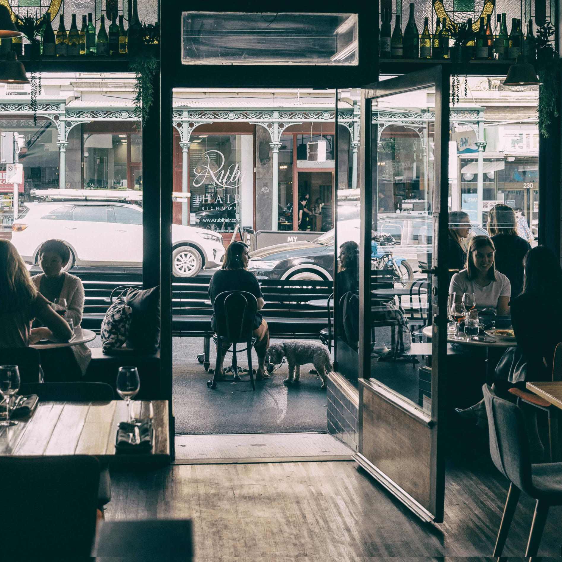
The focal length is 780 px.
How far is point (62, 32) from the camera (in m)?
5.469
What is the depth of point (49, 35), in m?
5.418
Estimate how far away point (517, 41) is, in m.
5.676
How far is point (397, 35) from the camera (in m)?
5.547
